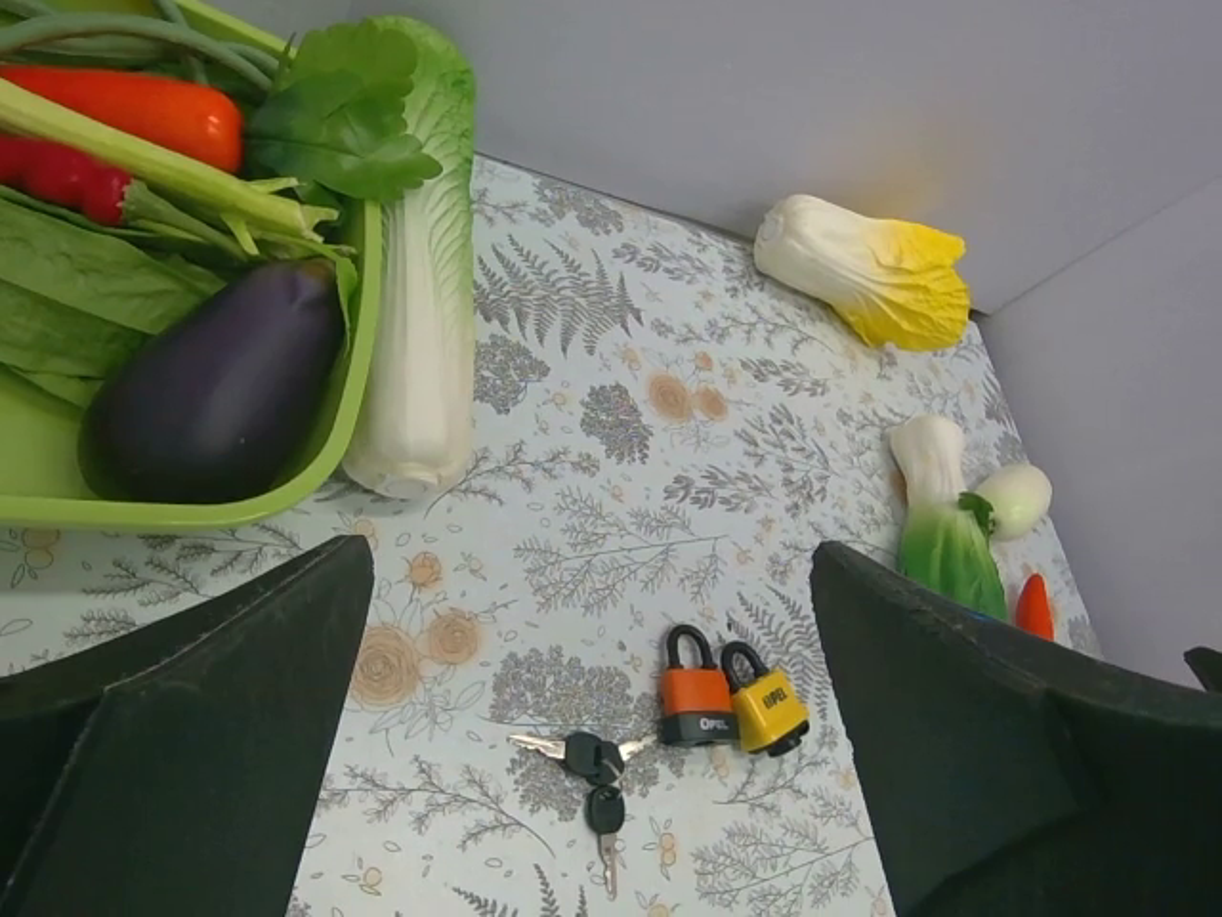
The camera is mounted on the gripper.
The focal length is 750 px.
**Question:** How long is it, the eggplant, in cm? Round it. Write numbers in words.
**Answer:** twelve centimetres

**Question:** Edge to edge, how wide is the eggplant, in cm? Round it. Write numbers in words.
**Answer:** eight centimetres

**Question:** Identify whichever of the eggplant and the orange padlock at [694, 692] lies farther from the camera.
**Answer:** the orange padlock

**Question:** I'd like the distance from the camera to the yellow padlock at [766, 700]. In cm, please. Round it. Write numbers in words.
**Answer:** forty-five centimetres

